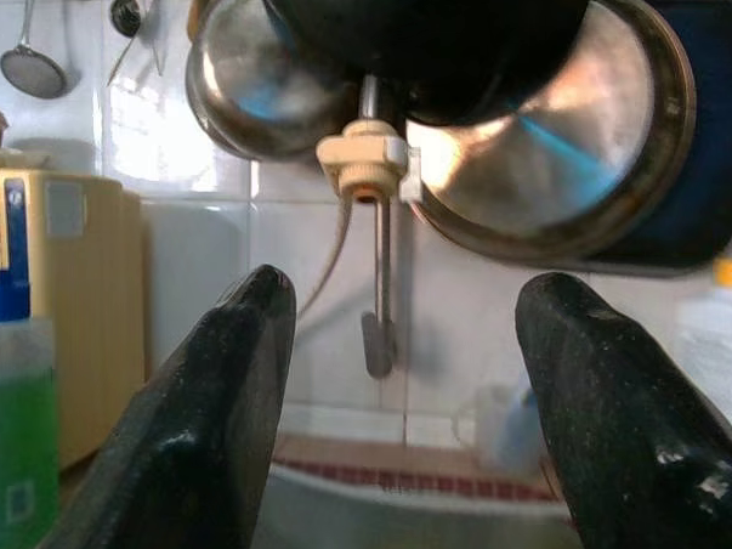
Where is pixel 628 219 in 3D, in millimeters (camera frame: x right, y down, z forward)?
(242, -51, 452)

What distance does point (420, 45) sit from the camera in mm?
363

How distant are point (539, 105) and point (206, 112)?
30.7 cm

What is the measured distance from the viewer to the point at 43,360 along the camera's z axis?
1.188 feet

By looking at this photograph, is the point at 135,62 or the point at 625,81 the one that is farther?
the point at 135,62

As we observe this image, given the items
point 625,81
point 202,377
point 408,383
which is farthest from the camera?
point 408,383

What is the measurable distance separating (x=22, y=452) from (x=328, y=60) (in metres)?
0.389

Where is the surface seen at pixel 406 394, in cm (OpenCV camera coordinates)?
(4.6, 13.7, 56.6)

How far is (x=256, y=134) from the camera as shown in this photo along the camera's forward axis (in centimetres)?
45.5

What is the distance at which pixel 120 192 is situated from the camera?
0.511 m

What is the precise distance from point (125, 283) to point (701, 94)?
59.7 cm

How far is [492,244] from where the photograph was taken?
492 mm

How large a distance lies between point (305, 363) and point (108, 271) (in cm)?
23.4

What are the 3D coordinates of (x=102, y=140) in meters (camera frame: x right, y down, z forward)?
(-0.323, -0.165, 0.595)

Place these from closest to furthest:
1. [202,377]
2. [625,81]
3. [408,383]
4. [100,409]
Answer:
[202,377] → [625,81] → [100,409] → [408,383]

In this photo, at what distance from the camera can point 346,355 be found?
1.876 feet

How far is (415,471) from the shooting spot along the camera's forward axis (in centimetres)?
51.3

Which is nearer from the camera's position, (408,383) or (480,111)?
(480,111)

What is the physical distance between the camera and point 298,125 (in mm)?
447

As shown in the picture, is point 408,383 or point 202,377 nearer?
point 202,377

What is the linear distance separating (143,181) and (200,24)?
8.89 inches

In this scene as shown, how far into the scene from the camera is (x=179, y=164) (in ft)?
1.919

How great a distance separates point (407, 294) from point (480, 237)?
111mm
